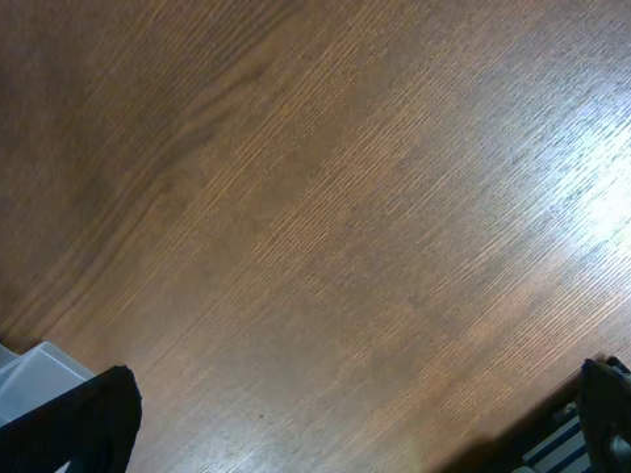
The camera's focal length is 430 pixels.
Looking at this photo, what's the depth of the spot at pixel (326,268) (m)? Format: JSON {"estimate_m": 0.297}
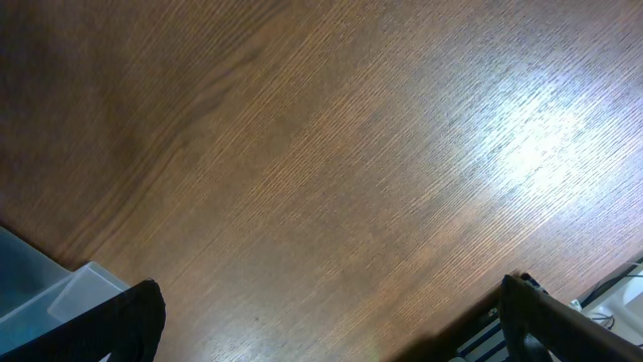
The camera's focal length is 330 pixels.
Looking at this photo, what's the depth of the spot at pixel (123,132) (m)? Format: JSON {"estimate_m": 0.278}
